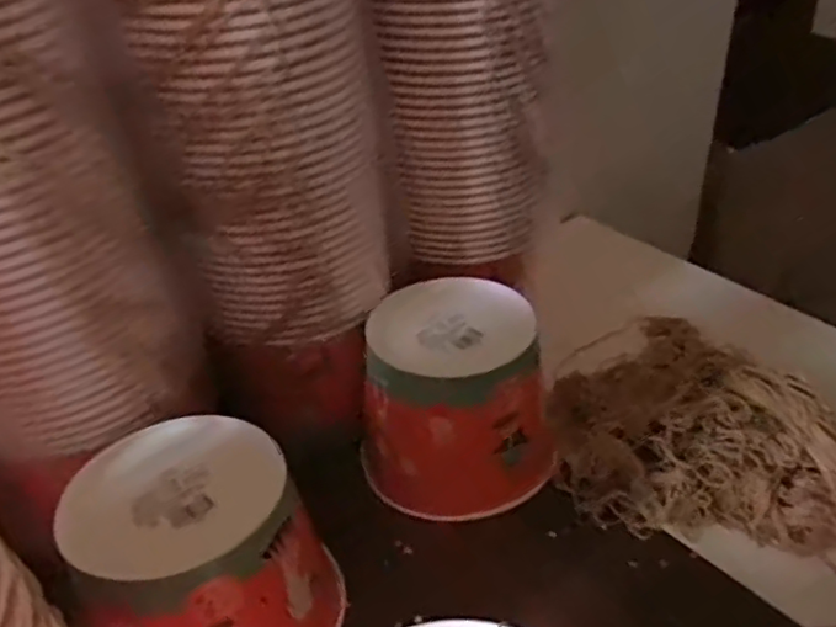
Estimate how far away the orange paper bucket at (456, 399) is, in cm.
59.2
